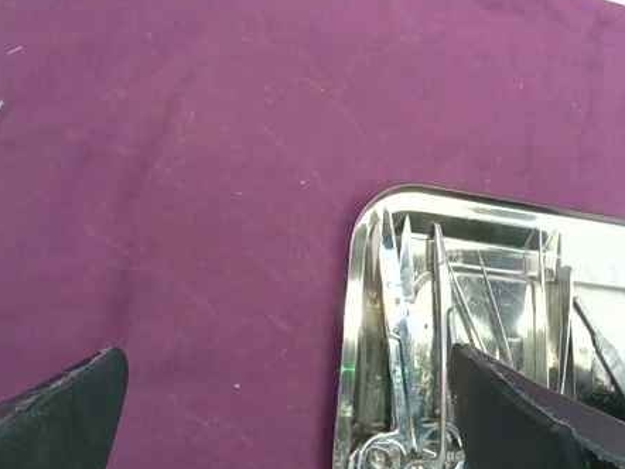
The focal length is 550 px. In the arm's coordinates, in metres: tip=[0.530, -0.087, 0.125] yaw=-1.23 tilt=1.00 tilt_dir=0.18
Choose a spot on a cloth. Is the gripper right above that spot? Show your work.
Cloth: pixel (147, 181)
Spot straight below the gripper: (239, 348)
Offset right in the picture ≈ -0.043 m
Offset up in the picture ≈ 0.074 m
Picture right, in the arm's axes = (cos(yaw), sin(yaw)) = (cos(-1.23), sin(-1.23)) = (0.334, -0.942)
Picture up, in the arm's axes = (-sin(yaw), cos(yaw)) = (0.942, 0.334)
Move = offset right · picture right + offset up · picture up = -0.043 · (0.334, -0.942) + 0.074 · (0.942, 0.334) = (0.055, 0.065) m
New position = tip + move = (0.530, -0.087) + (0.055, 0.065) = (0.585, -0.022) m
Length of the move = √(0.055² + 0.065²) = 0.085 m
Lined up (within 0.02 m)? 0.085 ≥ 0.02, so no
